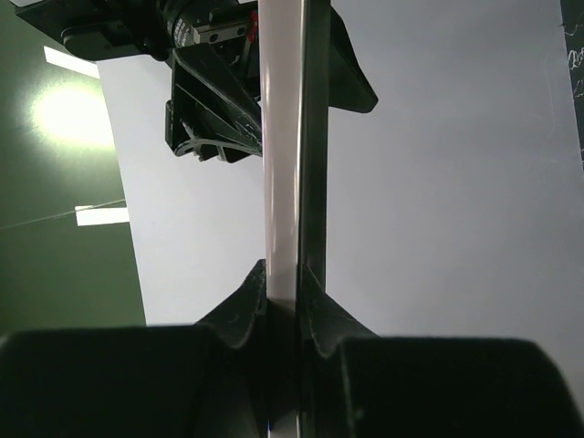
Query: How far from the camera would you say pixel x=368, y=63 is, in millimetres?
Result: 635 mm.
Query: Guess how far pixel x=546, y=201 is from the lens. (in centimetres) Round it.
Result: 56 cm.
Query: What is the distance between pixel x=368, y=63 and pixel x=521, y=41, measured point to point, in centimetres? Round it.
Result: 24 cm.
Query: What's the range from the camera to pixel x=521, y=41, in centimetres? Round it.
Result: 55 cm.
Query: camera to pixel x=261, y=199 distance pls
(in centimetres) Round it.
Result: 70 cm.
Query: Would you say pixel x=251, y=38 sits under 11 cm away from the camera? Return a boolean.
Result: False
